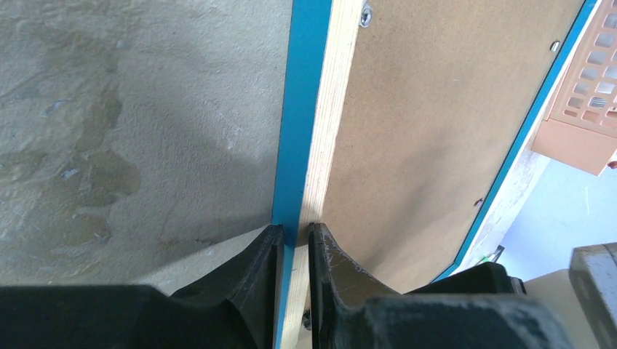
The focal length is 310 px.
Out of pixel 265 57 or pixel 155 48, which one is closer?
pixel 155 48

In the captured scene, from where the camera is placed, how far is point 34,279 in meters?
0.096

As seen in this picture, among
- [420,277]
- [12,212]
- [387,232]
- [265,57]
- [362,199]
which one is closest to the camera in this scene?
[12,212]

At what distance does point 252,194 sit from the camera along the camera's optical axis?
0.139m

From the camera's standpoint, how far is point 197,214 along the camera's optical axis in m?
0.124

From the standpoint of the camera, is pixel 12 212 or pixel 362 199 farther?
pixel 362 199

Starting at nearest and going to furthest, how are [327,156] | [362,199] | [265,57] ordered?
[265,57] → [327,156] → [362,199]

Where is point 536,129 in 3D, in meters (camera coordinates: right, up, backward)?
(0.321, 0.070, -0.444)

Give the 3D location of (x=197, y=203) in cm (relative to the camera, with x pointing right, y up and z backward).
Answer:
(-4.5, -1.0, -12.2)

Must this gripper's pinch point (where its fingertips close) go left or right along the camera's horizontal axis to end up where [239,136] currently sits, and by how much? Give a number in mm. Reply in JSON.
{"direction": "left", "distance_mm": 21}

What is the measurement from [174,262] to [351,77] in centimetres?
11.0

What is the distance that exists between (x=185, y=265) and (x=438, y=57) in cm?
17.2

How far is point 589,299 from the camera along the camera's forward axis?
128 millimetres

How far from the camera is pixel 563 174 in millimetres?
663

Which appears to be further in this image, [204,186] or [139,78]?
[204,186]

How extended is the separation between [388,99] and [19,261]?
0.162 metres

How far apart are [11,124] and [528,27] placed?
1.043 feet

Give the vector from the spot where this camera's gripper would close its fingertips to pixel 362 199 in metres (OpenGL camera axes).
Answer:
(0.039, 0.011, -0.050)

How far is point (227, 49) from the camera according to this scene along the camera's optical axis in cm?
10.2

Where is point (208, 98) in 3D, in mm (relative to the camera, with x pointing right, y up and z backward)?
(-35, 27, -105)

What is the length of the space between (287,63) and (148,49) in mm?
49

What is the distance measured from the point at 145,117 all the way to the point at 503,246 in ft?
2.889

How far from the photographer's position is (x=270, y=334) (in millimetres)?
101

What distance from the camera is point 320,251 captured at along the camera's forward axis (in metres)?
0.104

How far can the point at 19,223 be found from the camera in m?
0.086

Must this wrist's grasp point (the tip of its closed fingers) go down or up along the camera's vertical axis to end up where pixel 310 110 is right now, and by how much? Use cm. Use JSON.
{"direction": "up", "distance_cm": 5.1}

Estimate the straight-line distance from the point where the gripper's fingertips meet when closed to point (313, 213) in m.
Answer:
0.012
